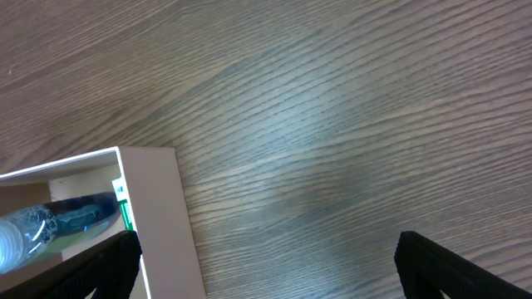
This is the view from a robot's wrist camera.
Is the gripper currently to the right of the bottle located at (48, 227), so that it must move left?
Yes.
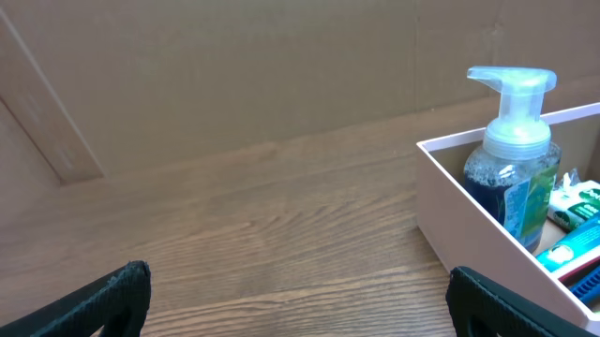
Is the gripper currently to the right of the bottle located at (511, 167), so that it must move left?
No.
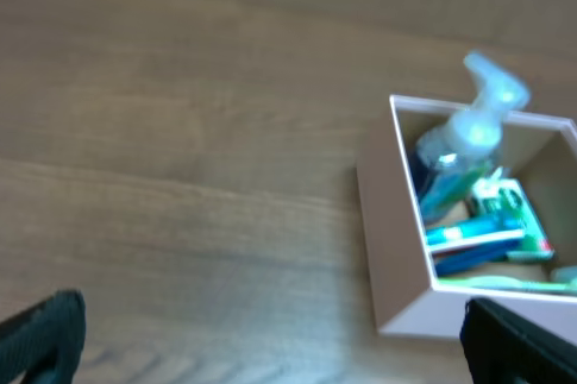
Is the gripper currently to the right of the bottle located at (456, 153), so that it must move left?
No.
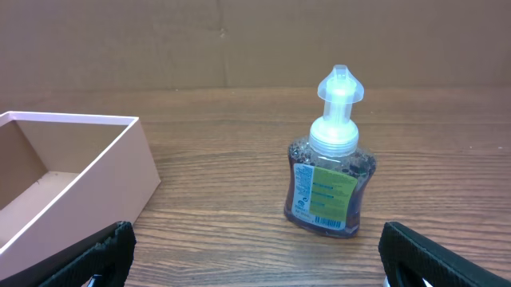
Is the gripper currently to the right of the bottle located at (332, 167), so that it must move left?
No.
